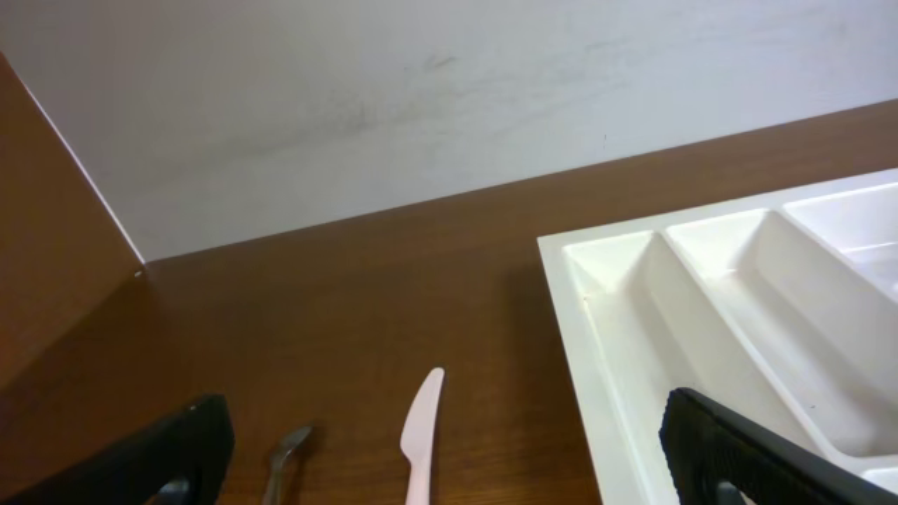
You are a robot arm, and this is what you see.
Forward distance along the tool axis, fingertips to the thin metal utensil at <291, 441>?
15.0 cm
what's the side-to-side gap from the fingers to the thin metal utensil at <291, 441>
10.9 cm to the left
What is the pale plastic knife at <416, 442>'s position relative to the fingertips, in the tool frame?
2.2 cm to the left, 16.4 cm down, 13.7 cm forward
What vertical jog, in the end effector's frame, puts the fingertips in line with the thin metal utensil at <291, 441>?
17.9 cm down
